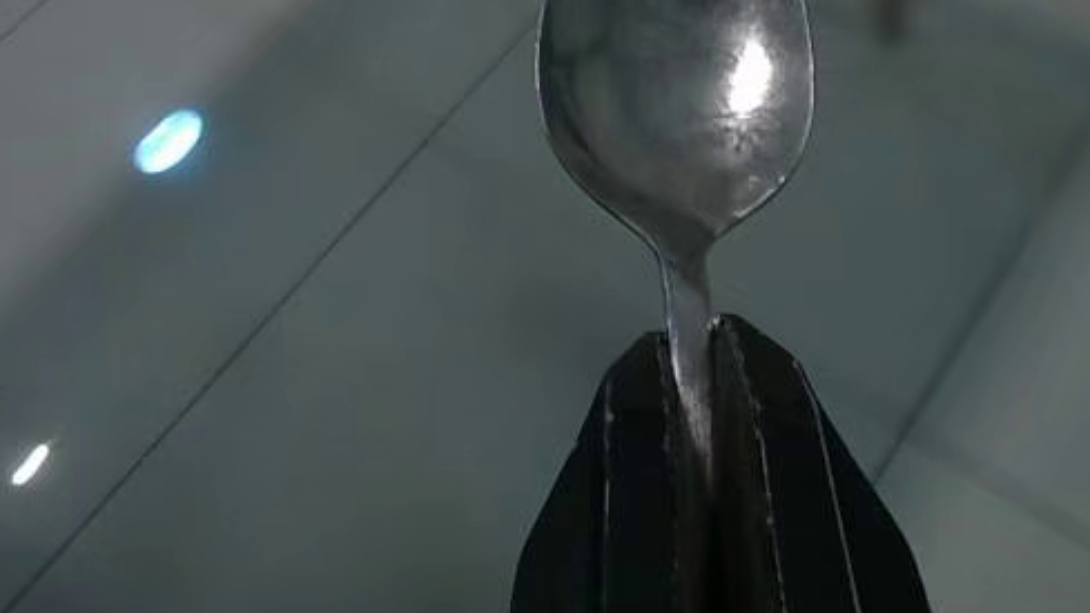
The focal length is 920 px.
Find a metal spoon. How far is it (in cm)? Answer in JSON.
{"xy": [676, 43], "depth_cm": 12.2}
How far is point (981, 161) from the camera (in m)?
0.850
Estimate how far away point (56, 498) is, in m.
0.811
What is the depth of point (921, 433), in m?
0.765
